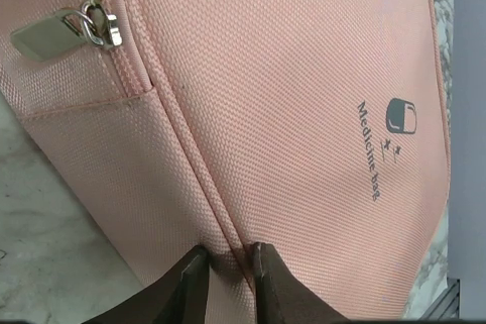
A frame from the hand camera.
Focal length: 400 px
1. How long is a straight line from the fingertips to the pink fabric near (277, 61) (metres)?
0.072
